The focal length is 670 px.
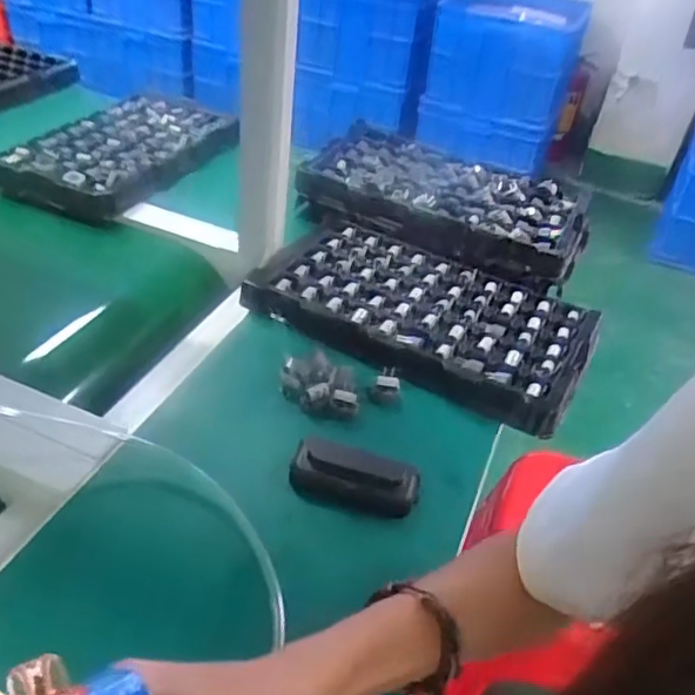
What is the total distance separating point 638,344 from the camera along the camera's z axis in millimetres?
1875

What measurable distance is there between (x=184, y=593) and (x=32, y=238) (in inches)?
21.82

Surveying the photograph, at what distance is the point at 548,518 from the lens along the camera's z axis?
39.0 centimetres

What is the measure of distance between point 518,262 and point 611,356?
1.152 m

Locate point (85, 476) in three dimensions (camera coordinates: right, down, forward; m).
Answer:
(-0.214, 0.105, 0.551)

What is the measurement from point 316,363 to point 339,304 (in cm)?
8.5

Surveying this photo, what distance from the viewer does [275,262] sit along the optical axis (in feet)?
2.660

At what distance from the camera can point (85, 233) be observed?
862mm

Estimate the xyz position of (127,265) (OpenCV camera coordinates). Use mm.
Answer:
(-270, -100, 828)

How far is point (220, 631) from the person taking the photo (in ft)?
1.625

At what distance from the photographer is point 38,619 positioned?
474 mm

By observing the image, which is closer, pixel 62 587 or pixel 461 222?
pixel 62 587

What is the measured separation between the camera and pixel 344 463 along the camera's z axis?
1.861 ft

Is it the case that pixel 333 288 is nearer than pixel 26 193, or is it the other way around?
pixel 333 288

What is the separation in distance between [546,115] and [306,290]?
88.87 inches

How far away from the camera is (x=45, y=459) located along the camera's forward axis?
1.859 ft

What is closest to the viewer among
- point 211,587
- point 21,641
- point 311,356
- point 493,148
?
point 21,641

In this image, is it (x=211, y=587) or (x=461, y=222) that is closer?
(x=211, y=587)

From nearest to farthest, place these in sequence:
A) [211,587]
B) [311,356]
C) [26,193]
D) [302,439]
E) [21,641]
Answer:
[21,641], [211,587], [302,439], [311,356], [26,193]

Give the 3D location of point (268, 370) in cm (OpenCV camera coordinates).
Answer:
(-7.9, 2.3, 67.4)

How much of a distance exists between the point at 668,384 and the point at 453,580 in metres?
1.752

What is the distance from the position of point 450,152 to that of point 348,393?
84.98 inches

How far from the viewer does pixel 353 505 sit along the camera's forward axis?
1.823 feet
